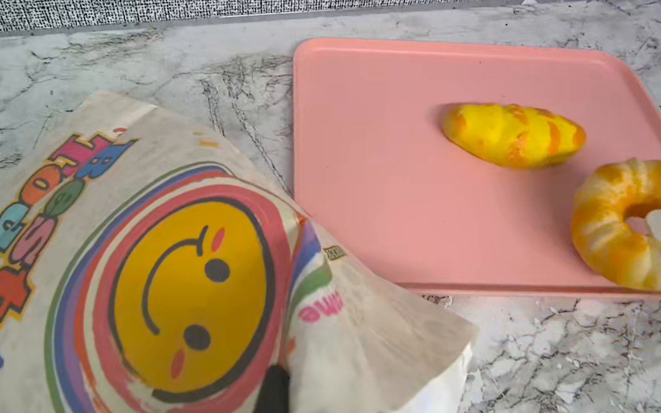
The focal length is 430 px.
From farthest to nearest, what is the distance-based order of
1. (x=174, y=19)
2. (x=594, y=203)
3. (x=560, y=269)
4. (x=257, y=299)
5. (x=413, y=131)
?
(x=174, y=19)
(x=413, y=131)
(x=560, y=269)
(x=594, y=203)
(x=257, y=299)

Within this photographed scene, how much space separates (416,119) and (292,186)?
149 millimetres

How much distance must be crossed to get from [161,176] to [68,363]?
74 millimetres

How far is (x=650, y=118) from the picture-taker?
49.2 cm

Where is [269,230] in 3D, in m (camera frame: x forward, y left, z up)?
(0.144, 0.021, -0.007)

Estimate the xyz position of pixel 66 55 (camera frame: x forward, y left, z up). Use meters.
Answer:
(0.407, 0.280, 0.150)

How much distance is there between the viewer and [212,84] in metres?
0.420

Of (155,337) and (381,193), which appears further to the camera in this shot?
(381,193)

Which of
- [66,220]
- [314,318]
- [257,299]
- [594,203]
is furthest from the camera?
[594,203]

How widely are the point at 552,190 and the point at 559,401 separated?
0.169 metres

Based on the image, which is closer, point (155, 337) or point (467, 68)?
point (155, 337)

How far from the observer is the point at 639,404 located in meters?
0.350

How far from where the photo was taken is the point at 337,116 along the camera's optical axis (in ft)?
1.376

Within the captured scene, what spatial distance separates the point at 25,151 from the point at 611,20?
0.698m

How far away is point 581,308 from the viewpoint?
376 mm

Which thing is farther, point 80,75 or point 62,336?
point 80,75

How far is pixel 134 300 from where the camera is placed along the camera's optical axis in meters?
0.139

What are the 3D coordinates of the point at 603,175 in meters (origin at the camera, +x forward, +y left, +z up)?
(0.362, -0.212, 0.026)

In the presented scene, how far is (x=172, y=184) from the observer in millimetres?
171

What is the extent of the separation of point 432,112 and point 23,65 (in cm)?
42.6

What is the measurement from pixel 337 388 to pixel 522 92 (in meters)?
0.465

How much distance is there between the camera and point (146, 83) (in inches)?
16.00

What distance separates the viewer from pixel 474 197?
0.403 meters
